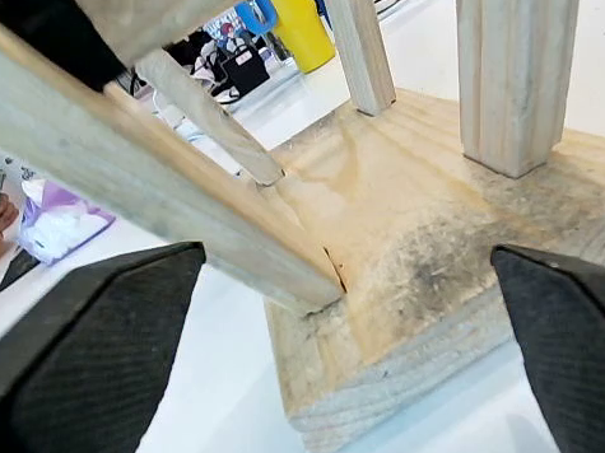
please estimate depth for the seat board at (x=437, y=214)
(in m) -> 0.150 meters, roughly.
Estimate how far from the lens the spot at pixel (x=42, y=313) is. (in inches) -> 2.5 inches.
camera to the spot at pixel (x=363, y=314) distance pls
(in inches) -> It's roughly 5.2 inches from the lens.
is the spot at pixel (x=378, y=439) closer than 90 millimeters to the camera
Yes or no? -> no
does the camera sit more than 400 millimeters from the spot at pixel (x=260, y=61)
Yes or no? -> yes
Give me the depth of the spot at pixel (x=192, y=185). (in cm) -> Close to 10.9 centimeters.
